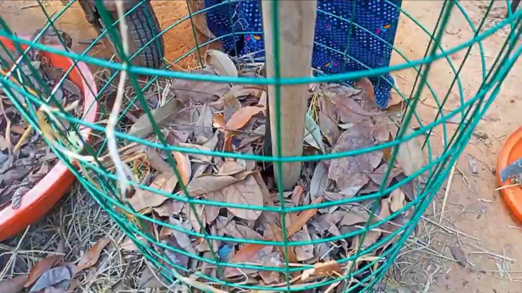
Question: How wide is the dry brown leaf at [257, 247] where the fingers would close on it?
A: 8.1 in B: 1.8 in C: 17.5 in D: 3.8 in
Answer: B: 1.8 in

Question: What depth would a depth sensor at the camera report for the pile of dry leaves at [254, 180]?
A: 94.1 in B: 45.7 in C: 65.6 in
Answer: B: 45.7 in

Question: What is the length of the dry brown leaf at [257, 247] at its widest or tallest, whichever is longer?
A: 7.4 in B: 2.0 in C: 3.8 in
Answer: A: 7.4 in

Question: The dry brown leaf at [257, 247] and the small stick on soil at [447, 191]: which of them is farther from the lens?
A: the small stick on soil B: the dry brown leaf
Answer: A: the small stick on soil

